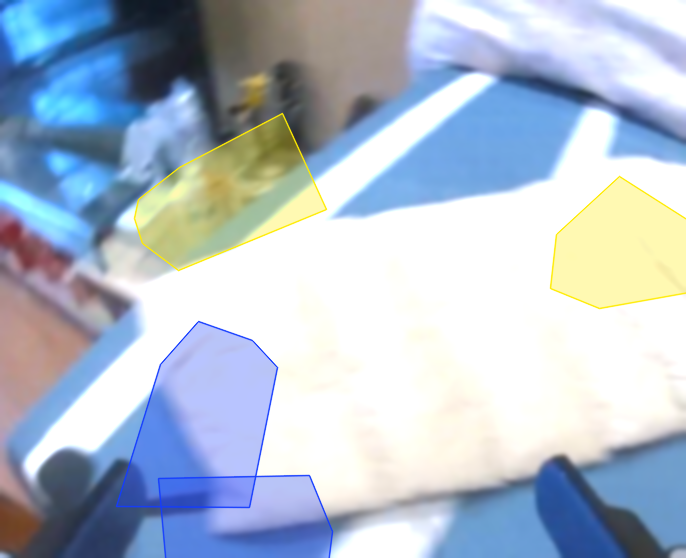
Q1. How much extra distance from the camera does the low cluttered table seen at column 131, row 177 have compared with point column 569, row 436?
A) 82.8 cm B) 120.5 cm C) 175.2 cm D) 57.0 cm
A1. D) 57.0 cm

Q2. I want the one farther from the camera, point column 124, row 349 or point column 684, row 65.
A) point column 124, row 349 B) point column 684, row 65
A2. B) point column 684, row 65

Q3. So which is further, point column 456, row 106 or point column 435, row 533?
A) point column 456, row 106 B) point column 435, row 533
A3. A) point column 456, row 106

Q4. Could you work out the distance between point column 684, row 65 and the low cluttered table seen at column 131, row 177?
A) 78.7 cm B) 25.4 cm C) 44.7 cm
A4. A) 78.7 cm

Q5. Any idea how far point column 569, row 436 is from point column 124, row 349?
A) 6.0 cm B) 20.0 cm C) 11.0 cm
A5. B) 20.0 cm

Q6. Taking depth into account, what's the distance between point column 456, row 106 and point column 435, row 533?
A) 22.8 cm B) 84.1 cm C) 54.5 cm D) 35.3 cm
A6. D) 35.3 cm

